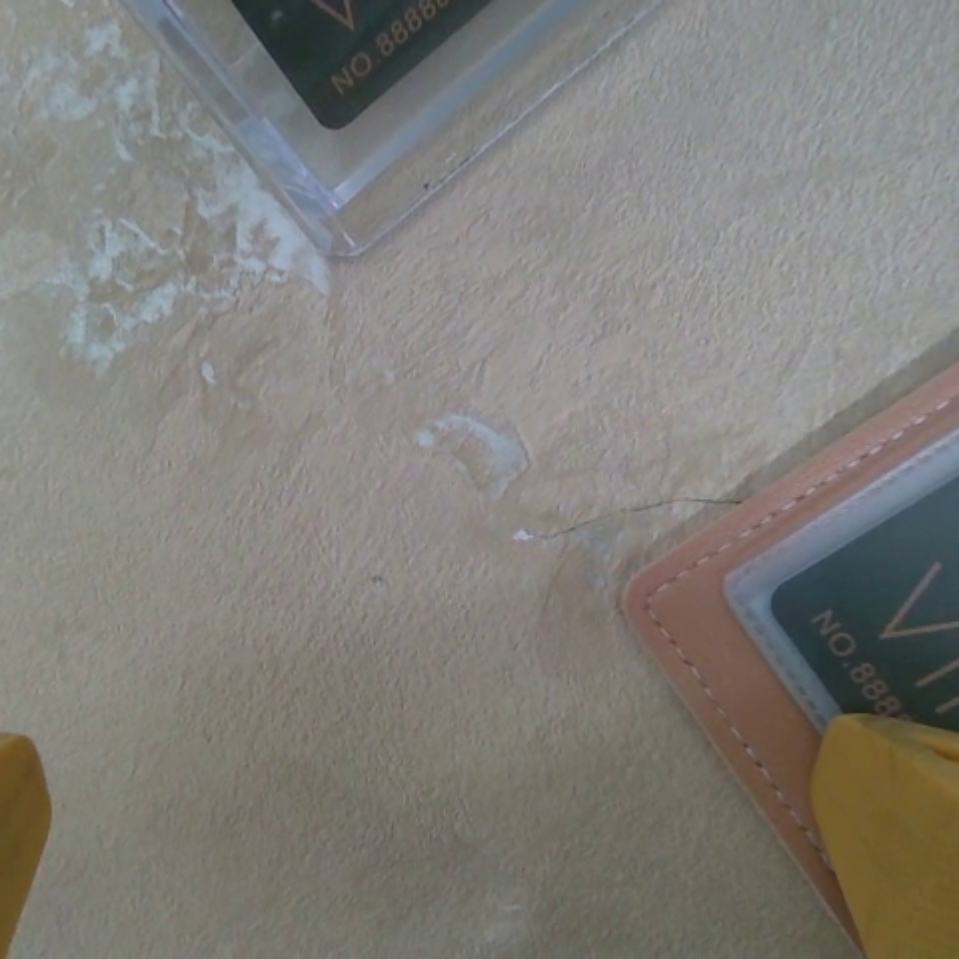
Input: Which side of the dark credit card at (928, 624) would I tap, right or left as seen in the image, to move it closer to the dark VIP card at (340, 50)?
Output: Right
Input: Should a planner that only sees the left half of the picture be able to grasp the card holder at (764, 704)?
Output: No
Input: After a quarter turn clockwise, is the dark VIP card at (340, 50) below or above the dark credit card at (928, 624)?
Output: Above
